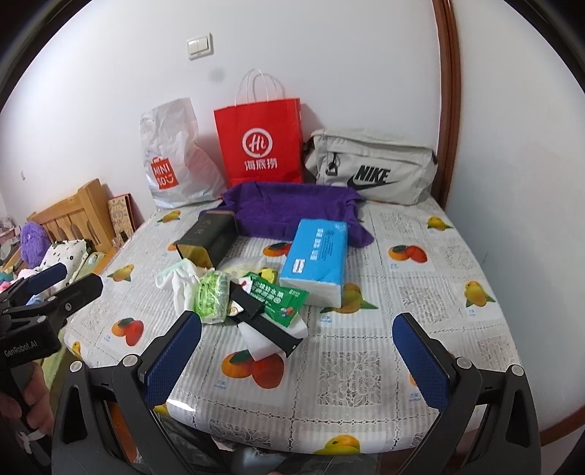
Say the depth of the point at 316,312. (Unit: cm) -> 32.6 centimeters
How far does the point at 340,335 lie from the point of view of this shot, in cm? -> 29.2 centimeters
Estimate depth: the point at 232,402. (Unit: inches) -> 8.7 inches
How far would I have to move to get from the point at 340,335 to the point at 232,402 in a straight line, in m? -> 0.172 meters
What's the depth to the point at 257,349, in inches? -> 10.0 inches
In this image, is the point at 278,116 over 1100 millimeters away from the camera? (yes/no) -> No
